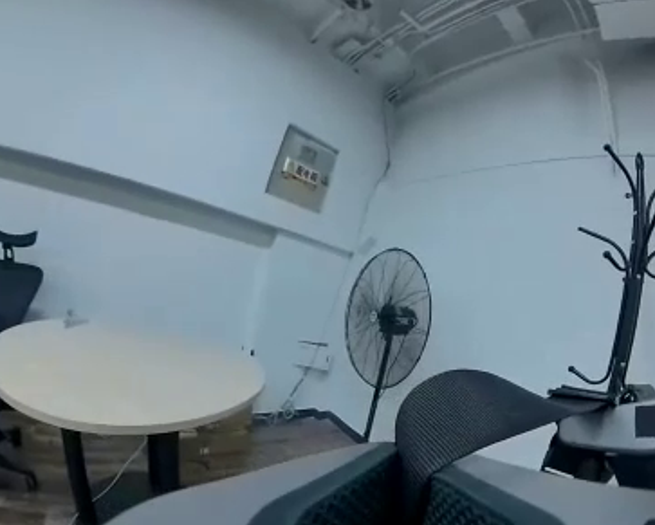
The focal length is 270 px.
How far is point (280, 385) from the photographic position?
2337 millimetres

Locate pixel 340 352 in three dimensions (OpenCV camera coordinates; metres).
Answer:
(0.098, 0.835, 2.462)

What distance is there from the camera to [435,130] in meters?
2.198

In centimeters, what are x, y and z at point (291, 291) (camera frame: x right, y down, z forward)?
(-30.9, 24.0, 235.7)

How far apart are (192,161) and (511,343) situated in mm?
2316

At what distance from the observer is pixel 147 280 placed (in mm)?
1804

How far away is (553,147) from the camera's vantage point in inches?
51.00

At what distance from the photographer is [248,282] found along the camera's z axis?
7.155 ft

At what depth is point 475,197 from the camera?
5.575ft

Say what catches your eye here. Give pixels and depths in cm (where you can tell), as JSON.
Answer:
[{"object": "pedestal fan", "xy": [388, 320], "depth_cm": 157.9}, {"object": "coat rack", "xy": [625, 305], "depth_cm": 47.8}, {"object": "round table", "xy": [119, 376]}]

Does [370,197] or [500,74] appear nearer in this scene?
[500,74]

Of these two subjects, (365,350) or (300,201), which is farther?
(300,201)

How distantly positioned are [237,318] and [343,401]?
1.186 metres

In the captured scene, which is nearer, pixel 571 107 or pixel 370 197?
pixel 571 107

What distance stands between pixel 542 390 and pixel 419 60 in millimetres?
2767

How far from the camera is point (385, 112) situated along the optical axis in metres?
2.671

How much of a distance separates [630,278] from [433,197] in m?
1.633

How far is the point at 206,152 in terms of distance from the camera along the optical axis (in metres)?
1.903
